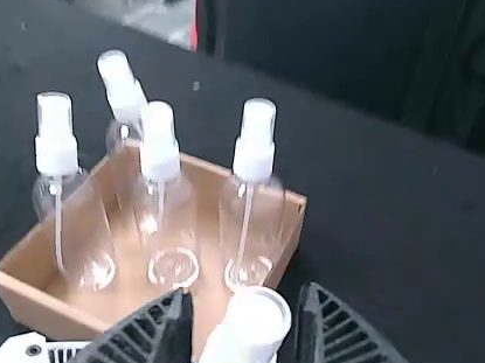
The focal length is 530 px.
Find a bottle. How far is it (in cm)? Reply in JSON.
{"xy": [251, 197], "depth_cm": 31.0}
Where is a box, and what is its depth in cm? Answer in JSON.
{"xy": [28, 281], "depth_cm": 34.7}
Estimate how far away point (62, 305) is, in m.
0.312
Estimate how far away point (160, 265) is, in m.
0.346
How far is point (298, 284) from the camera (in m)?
0.377
